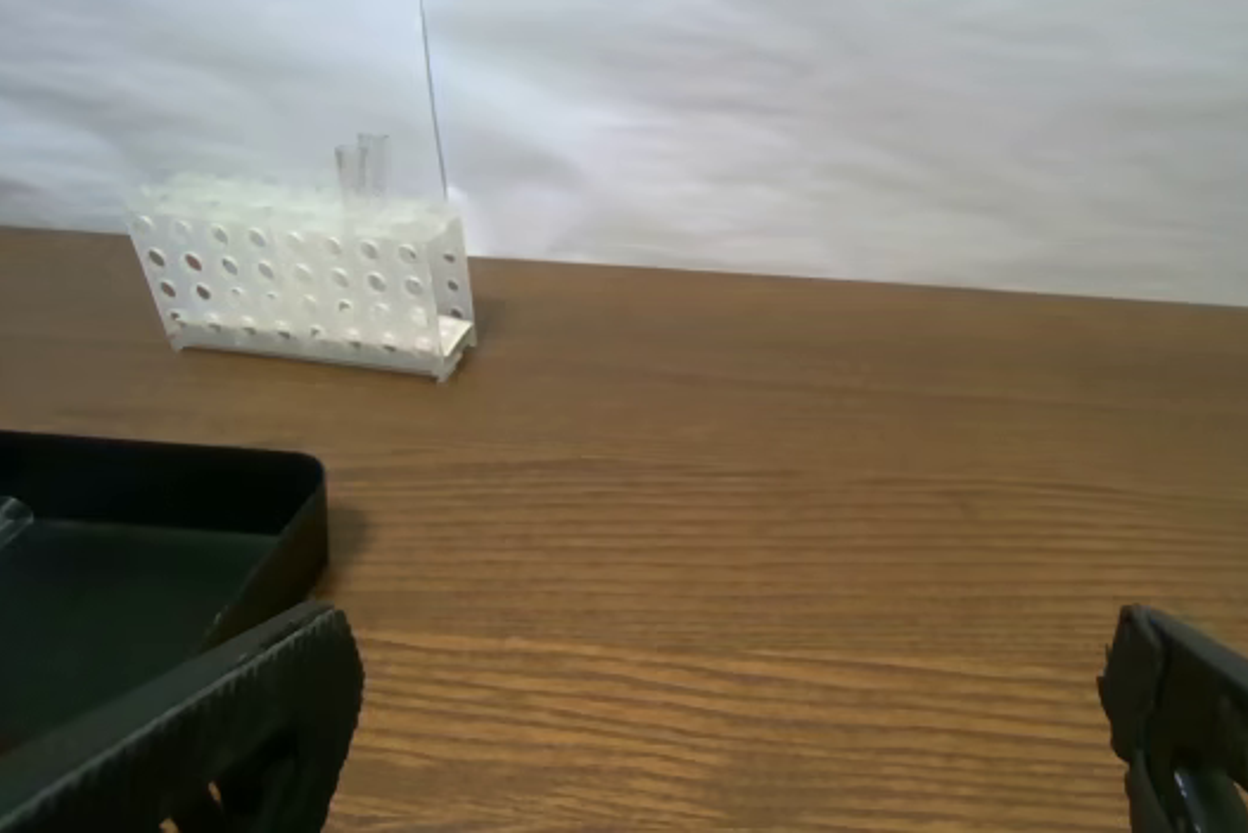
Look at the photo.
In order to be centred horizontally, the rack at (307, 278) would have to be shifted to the right.
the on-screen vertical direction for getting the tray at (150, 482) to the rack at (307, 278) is up
